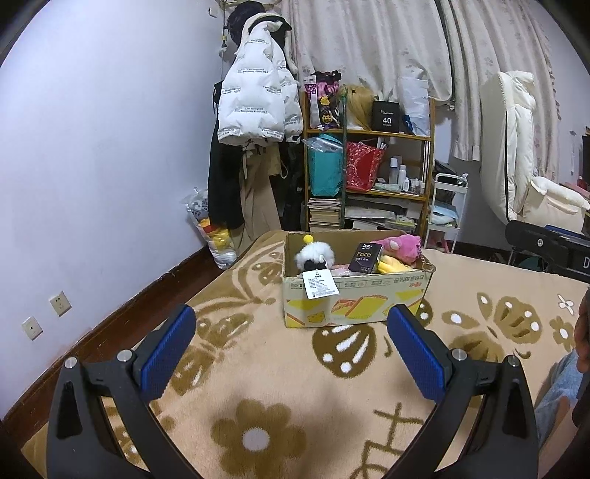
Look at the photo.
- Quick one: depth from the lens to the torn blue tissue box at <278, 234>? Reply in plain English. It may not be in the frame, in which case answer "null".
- null
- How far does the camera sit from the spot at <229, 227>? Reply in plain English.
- About 119.6 centimeters.
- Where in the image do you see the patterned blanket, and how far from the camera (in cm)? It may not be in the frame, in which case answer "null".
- <280, 387>, 26.7 centimeters
